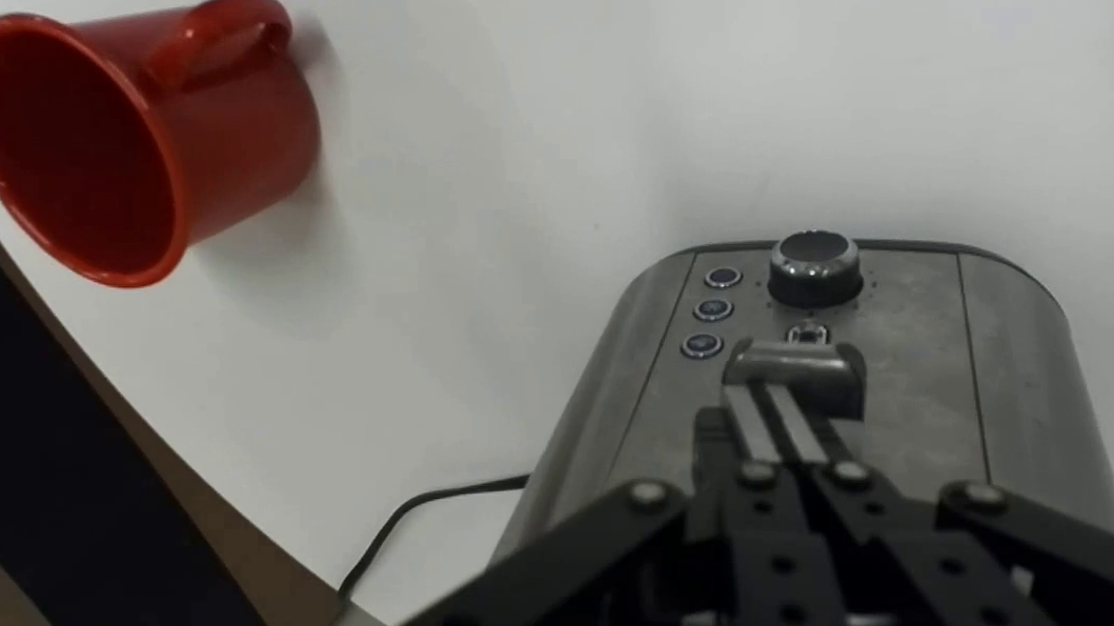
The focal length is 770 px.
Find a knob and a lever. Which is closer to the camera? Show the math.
Knob: pixel (814, 274), depth ~ 22.4 cm
Lever: pixel (817, 361), depth ~ 18.3 cm
Compare the depths: 18.3 < 22.4
Closer to the camera: lever
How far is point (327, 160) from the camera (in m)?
0.333
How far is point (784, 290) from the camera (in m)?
0.232
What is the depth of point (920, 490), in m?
0.167
